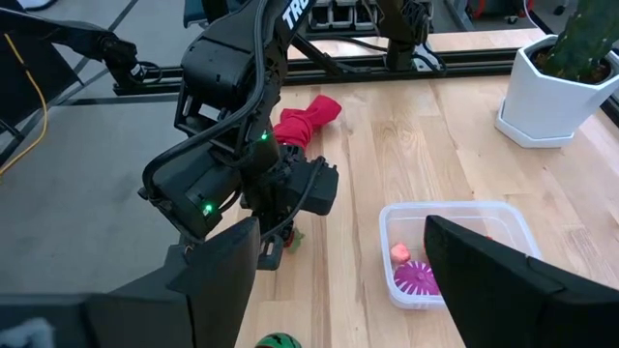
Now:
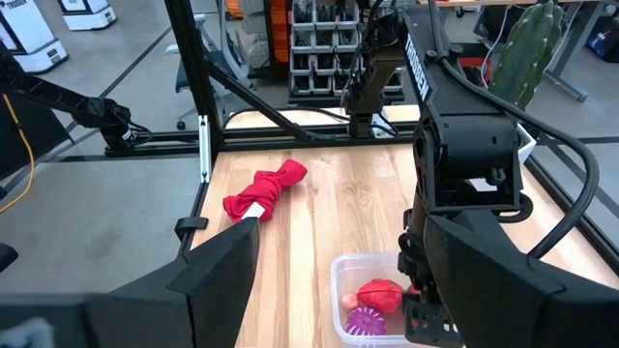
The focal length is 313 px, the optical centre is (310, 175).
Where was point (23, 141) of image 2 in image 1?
[32, 83]
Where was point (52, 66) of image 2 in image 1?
[50, 0]
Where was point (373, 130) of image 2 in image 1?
[415, 61]
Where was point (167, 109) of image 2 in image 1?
[176, 46]
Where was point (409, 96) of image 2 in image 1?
[439, 29]
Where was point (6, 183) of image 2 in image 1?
[21, 127]
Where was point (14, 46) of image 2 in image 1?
out of view
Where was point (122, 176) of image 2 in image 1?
[135, 119]
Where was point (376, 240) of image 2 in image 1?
[422, 187]
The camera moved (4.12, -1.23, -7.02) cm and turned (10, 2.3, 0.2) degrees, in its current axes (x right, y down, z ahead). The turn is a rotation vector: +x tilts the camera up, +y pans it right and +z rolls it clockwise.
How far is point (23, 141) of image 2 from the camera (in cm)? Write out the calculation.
Same point in image 1: (32, 83)
Lens distortion: small
Without the rotation = (32, 83) rotated by (-10, -2.3, -0.2) degrees = (19, 139)
Shift in x = 19 - 23 = -4 px, too small to triangulate
Depth ~ 199.8 cm
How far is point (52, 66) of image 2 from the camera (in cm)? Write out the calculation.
Same point in image 1: (50, 0)
Lens distortion: small
Without the rotation = (50, 0) rotated by (-10, -2.3, -0.2) degrees = (49, 62)
Shift in y = 62 - 66 = -4 px, too small to triangulate
Depth ~ 327.8 cm
